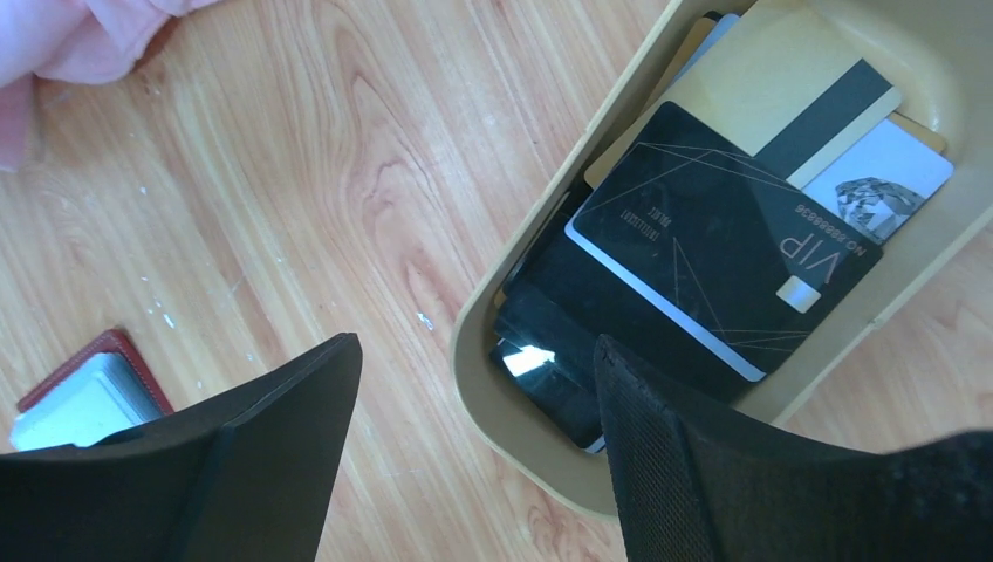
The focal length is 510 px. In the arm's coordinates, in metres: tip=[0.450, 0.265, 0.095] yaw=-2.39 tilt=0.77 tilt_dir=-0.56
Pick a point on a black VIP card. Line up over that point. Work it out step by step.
Black VIP card: at (725, 246)
Spot straight below the gripper: (506, 314)
Error right in the picture ≈ 0.076 m
Error up in the picture ≈ 0.027 m
Picture right, in the arm's axes = (cos(yaw), sin(yaw)) = (cos(-2.39), sin(-2.39)) = (-0.731, -0.683)
Picture up, in the arm's axes = (-sin(yaw), cos(yaw)) = (0.683, -0.731)
Move = error right × picture right + error up × picture up = 0.076 × (-0.731, -0.683) + 0.027 × (0.683, -0.731) = (-0.037, -0.072) m
Target = tip + move = (0.450, 0.265) + (-0.037, -0.072) = (0.413, 0.193) m
Distance to move = √((-0.037)² + (-0.072)²) = 0.081 m
Lined up already (within 0.02 m)? 0.081 ≥ 0.02, so no
